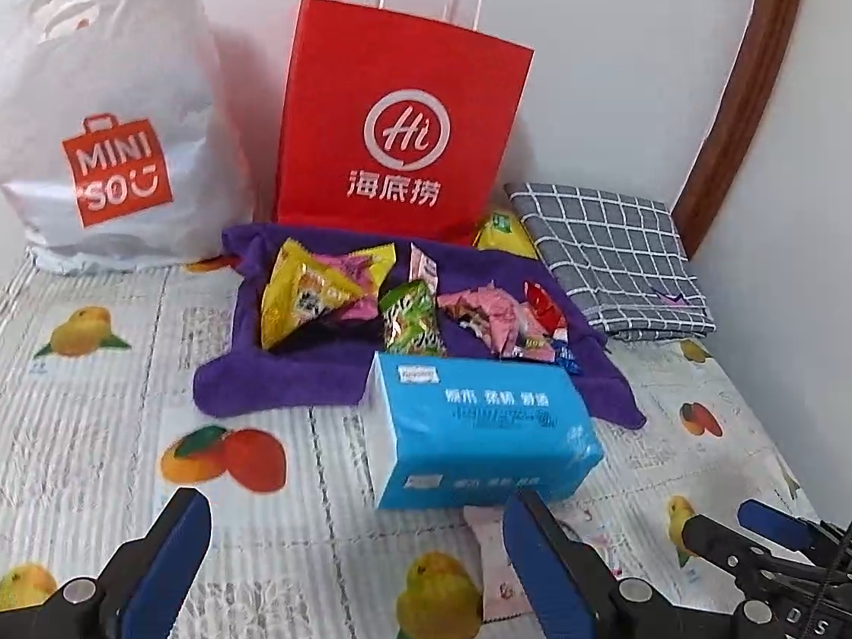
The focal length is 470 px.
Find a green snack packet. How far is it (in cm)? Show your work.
Position in the image: (409, 309)
Opposite edges: (383, 327), (436, 315)
Span in the image = sqrt((436 - 383)^2 + (327 - 315)^2) = 54 px
True span ≈ 4.5 cm
Depth = focal length * true span / span in the image = 470 * 4.5 / 54 = 39.2 cm
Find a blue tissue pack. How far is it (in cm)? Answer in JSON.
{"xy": [455, 433], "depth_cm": 27.2}
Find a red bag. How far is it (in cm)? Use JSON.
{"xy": [400, 107], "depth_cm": 38.8}
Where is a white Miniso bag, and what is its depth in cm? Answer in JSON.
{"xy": [104, 130], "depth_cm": 31.1}
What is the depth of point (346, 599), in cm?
24.5
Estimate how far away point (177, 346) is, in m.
0.360
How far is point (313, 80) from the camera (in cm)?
35.8
